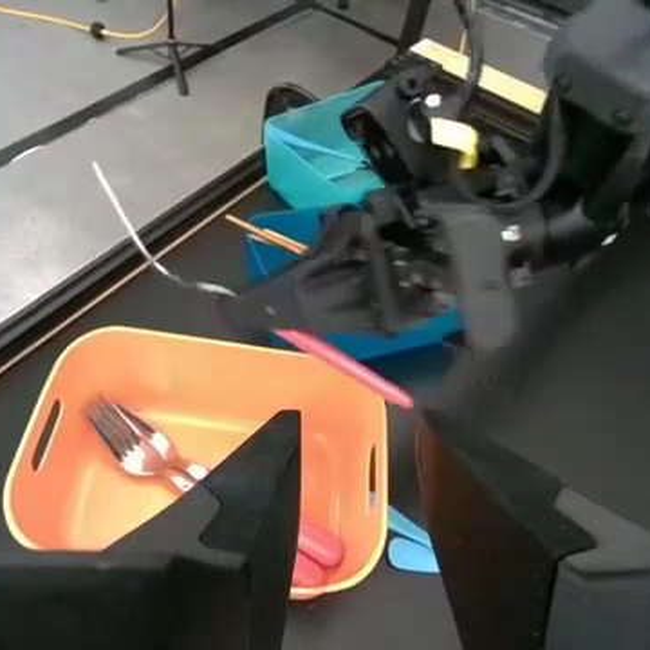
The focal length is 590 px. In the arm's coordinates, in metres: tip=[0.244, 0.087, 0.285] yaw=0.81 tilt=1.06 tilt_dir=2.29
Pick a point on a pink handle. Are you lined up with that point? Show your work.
Pink handle: pixel (154, 457)
Spot straight below the gripper: below the image
Gap right in the image ≈ -0.069 m
Gap up in the image ≈ 0.133 m
Image right, in the arm's axes = (cos(yaw), sin(yaw)) = (cos(0.81), sin(0.81)) = (0.689, 0.724)
Image up, in the arm's axes = (-sin(yaw), cos(yaw)) = (-0.724, 0.689)
Move = gap right · image right + gap up · image up = -0.069 · (0.689, 0.724) + 0.133 · (-0.724, 0.689) = (-0.144, 0.042) m
New position = tip + move = (0.244, 0.087) + (-0.144, 0.042) = (0.100, 0.129) m
Distance to move = √((-0.144)² + 0.042²) = 0.150 m
Lined up (within 0.02 m)? 0.150 ≥ 0.02, so no
